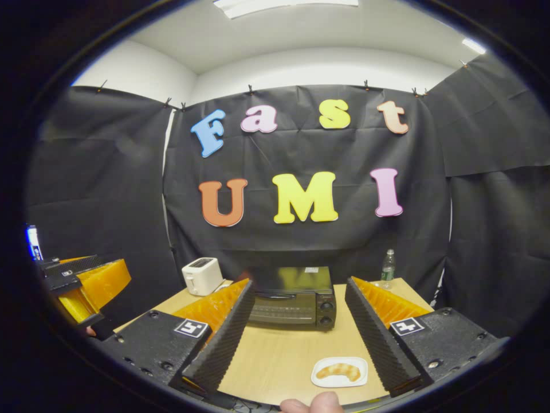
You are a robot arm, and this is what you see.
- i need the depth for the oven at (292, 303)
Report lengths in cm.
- Around 48.1 cm.
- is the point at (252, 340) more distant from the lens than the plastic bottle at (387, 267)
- No.
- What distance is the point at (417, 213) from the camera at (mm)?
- Around 839 mm.
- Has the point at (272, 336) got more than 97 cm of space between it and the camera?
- No.
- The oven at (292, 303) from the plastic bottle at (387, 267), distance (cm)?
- Around 51.1 cm.
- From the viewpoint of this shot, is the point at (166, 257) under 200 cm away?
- Yes.
